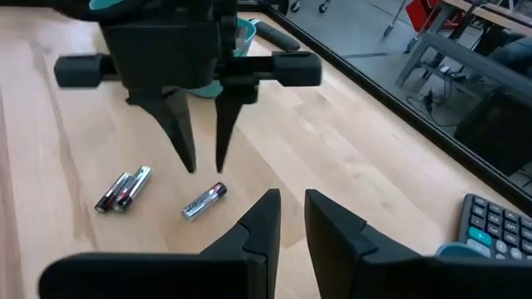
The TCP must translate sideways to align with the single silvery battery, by 2.9 in to the left.
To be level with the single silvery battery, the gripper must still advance 5.2 in.
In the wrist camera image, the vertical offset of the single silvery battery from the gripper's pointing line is 3.2 in down.
